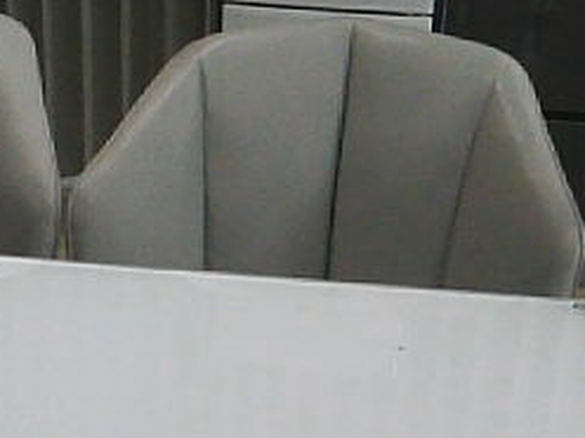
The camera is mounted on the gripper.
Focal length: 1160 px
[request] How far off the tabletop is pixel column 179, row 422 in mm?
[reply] 0 millimetres.
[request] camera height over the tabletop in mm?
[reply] 271 millimetres.
